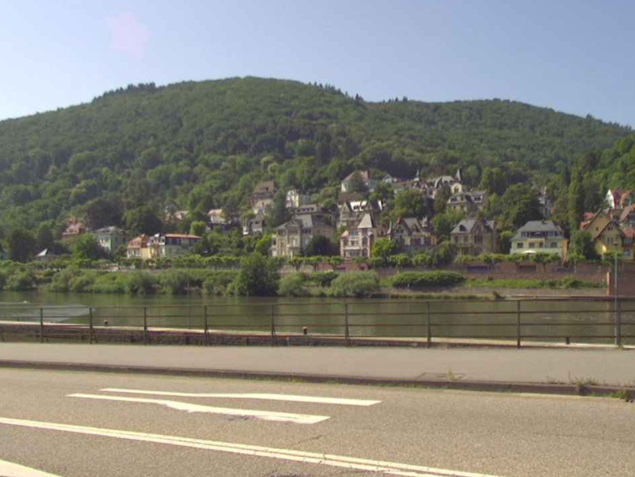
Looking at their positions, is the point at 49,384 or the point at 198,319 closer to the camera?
the point at 49,384

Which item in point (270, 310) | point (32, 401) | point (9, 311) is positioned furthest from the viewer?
point (9, 311)

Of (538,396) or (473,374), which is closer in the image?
(538,396)

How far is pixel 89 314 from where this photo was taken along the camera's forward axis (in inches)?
754

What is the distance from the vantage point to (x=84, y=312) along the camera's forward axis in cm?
1926

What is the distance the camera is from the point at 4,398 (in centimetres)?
1107

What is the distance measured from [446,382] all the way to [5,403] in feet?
23.3

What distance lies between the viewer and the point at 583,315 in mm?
13681

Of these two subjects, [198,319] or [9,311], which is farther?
[9,311]

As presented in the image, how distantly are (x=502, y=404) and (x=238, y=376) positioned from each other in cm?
537

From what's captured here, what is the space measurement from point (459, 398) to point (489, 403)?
25.9 inches

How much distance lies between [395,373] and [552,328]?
394 centimetres

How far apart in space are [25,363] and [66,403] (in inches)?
260

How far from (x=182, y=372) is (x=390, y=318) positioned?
487cm

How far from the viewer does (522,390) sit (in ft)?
33.0

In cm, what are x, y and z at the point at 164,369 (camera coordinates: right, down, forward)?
(-324, 272, 1412)

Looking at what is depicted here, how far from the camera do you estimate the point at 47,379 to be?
14286 millimetres

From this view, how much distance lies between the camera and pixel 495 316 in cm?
1430

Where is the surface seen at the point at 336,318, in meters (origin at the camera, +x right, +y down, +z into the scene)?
(0.46, 1.86, 15.85)

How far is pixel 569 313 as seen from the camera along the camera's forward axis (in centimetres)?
1367

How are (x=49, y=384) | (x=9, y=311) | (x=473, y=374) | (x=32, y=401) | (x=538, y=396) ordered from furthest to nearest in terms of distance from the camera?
(x=9, y=311), (x=49, y=384), (x=473, y=374), (x=32, y=401), (x=538, y=396)

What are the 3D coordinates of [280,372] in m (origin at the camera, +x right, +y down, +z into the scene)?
(-0.70, 2.53, 12.83)

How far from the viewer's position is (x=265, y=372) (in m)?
12.9
